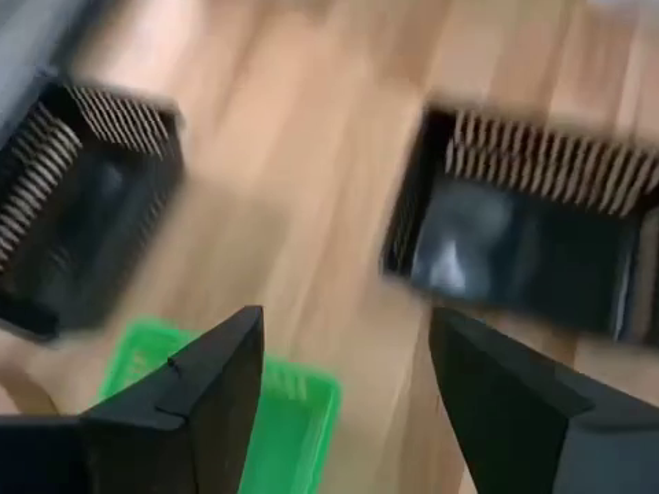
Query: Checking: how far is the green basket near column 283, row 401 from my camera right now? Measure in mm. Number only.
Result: 245
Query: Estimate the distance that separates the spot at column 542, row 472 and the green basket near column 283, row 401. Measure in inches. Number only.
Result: 7.8
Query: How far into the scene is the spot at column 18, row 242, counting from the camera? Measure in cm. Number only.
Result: 28.0
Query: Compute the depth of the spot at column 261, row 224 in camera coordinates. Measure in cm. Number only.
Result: 28.4
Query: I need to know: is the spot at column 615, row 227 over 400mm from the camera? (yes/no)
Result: no
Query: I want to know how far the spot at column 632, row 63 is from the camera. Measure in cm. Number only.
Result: 30.5
